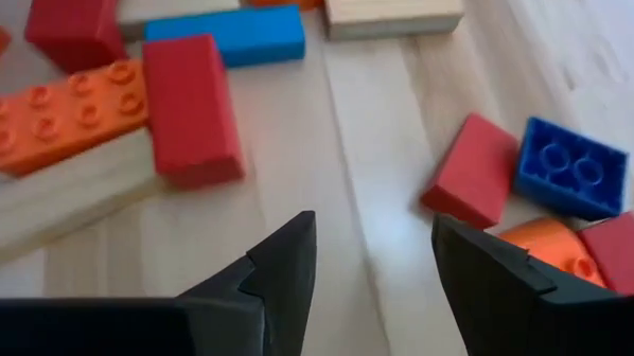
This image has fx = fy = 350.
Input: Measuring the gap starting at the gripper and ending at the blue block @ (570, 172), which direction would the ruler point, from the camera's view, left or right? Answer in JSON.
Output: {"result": "right"}
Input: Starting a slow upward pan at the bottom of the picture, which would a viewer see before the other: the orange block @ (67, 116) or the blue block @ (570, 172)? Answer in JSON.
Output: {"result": "the blue block"}
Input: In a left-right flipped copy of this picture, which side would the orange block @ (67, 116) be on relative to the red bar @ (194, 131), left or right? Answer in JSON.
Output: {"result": "right"}
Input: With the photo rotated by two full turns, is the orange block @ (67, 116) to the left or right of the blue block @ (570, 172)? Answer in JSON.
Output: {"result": "left"}
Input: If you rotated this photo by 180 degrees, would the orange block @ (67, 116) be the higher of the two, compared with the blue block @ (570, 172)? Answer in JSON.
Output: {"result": "no"}
